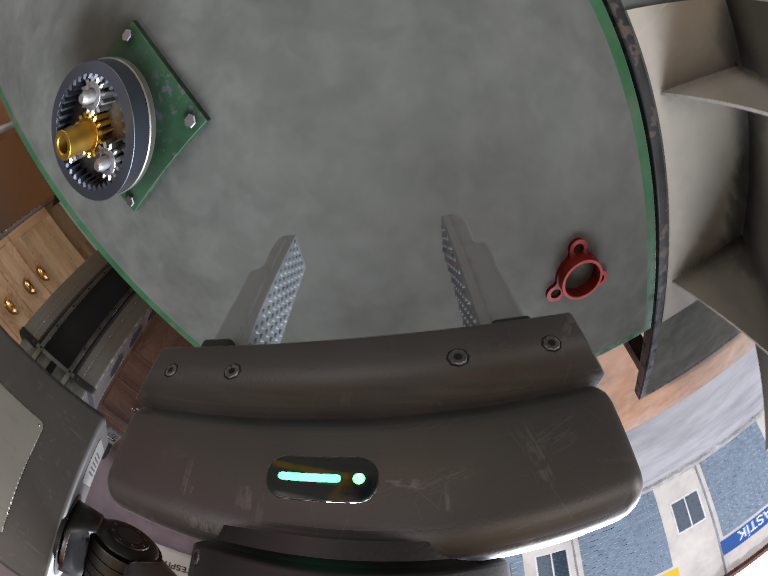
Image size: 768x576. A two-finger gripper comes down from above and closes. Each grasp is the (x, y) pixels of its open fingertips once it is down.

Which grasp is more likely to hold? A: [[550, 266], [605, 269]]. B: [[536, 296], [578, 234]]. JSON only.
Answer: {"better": "A", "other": "slips"}

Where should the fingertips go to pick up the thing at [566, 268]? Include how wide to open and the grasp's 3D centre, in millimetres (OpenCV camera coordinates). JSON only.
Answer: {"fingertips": [[562, 304], [594, 236]], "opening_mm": 90, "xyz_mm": [209, -17, 287]}

